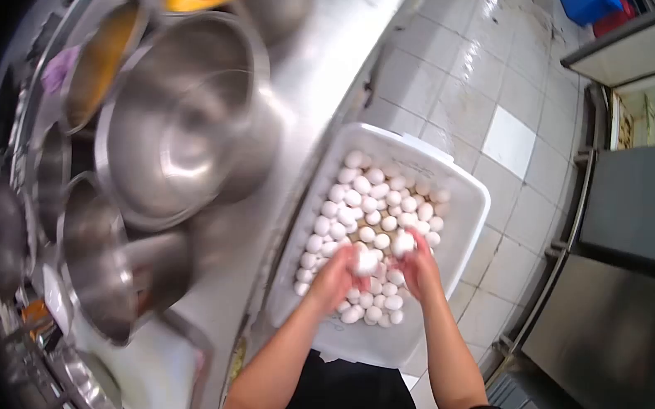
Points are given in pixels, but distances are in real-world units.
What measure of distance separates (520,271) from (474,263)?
33.7cm

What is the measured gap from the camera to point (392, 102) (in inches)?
42.95

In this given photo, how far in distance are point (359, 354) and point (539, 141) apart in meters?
1.447

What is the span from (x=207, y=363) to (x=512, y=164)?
1444mm

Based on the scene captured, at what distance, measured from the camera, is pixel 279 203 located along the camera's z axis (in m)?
0.277

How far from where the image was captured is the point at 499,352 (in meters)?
1.107

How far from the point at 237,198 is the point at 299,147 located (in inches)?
3.57

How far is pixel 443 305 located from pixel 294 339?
275 mm

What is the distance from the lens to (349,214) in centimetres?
66.9

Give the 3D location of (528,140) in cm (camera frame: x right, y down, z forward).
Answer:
(109.9, -37.9, 105.8)

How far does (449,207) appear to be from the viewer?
630mm

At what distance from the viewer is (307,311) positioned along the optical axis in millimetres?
368

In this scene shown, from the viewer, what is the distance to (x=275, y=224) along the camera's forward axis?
0.930ft

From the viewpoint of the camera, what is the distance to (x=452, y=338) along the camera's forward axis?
37.2 cm

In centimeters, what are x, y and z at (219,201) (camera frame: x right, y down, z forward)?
(-12.9, -0.4, 28.3)

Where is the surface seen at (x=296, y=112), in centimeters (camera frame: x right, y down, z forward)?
(-3.7, -10.5, 27.7)

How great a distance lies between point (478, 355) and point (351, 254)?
1385 millimetres

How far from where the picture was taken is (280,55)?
28.0cm
